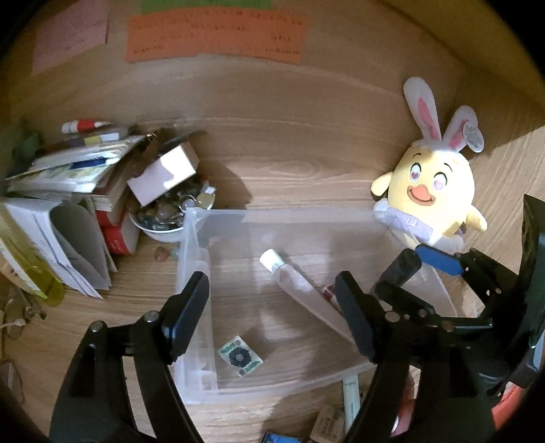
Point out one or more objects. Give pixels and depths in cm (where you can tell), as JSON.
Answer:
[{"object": "clear plastic bin", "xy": [196, 245]}, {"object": "small box", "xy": [164, 176], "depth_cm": 18.8}, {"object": "green-edged packet", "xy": [240, 356], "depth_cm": 15.2}, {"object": "white-capped clear tube", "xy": [296, 290]}]

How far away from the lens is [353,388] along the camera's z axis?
0.455 feet

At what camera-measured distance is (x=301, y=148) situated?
0.28 meters

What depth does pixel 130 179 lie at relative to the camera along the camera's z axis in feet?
0.58

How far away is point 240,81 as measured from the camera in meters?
0.20

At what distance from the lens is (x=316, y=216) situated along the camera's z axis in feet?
0.71

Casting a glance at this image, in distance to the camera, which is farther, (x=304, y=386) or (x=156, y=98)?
(x=156, y=98)

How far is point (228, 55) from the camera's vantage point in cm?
17.7

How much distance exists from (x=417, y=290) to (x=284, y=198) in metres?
0.24

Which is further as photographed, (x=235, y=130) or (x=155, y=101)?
(x=235, y=130)

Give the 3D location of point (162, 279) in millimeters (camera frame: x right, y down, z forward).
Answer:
(-125, 68, 210)

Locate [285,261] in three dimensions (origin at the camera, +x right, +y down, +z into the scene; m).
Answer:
(0.017, 0.050, 0.256)

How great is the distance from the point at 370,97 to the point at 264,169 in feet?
0.63

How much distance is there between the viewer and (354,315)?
85 millimetres

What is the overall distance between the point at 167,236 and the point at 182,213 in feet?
0.10

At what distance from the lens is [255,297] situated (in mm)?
216

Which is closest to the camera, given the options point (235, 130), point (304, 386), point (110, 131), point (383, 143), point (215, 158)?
point (304, 386)

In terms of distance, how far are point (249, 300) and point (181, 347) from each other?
0.15 meters
